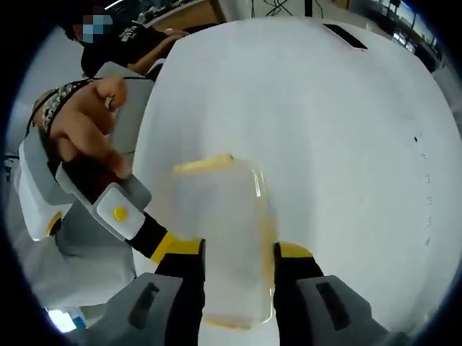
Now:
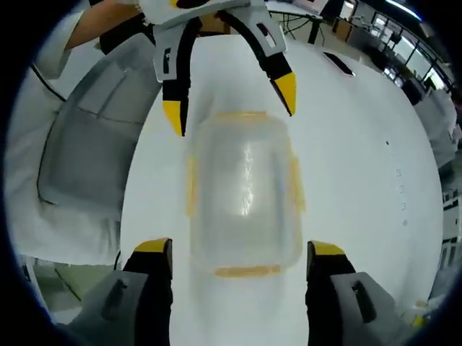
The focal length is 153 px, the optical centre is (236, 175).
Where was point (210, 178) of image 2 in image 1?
[195, 222]
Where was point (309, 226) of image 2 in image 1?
hidden
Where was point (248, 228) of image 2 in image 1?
[235, 271]
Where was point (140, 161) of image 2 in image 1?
hidden
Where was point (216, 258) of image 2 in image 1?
[209, 292]
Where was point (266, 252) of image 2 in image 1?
[253, 292]
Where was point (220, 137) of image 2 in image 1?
[200, 173]
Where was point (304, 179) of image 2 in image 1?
[300, 218]
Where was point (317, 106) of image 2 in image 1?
[321, 105]
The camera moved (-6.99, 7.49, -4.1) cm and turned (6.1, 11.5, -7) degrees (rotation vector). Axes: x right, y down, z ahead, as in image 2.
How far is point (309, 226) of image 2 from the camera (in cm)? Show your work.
In image 1: hidden, so can't triangulate
Depth ≈ 19.8 cm
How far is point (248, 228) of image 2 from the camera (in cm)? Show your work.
In image 1: (235, 271)
Lens distortion: too large to triangulate
Depth ≈ 20.1 cm
